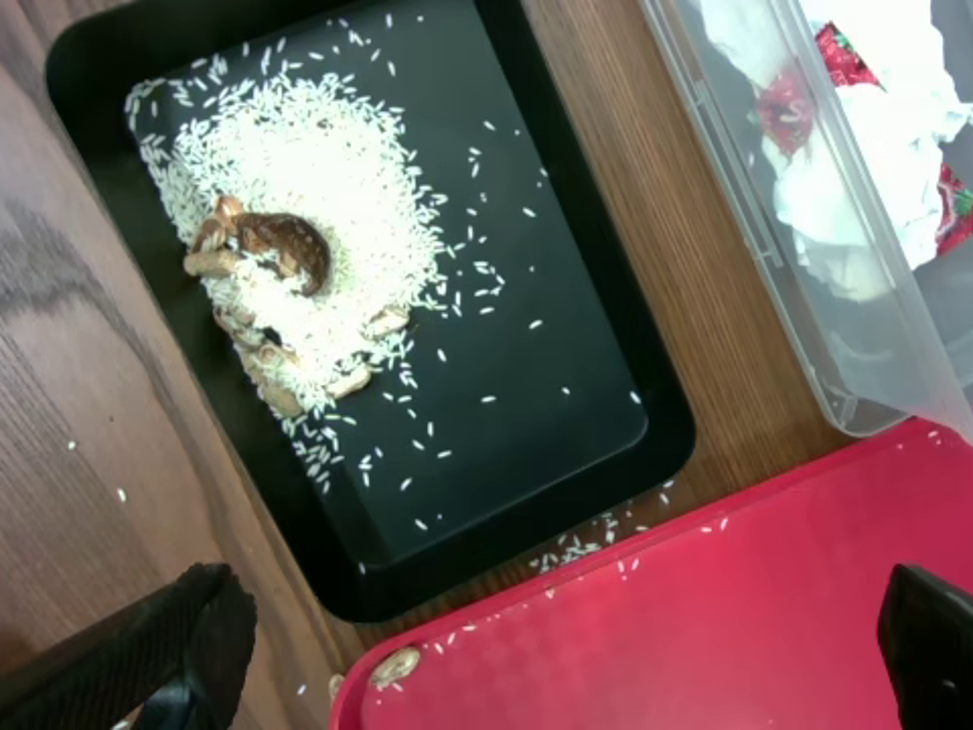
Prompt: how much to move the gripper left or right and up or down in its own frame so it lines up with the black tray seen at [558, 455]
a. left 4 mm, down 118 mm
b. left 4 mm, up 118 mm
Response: a. left 4 mm, down 118 mm

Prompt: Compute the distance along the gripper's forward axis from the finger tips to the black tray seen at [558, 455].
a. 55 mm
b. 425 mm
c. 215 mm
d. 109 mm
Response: c. 215 mm

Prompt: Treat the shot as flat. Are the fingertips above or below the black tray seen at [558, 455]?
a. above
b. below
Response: b. below

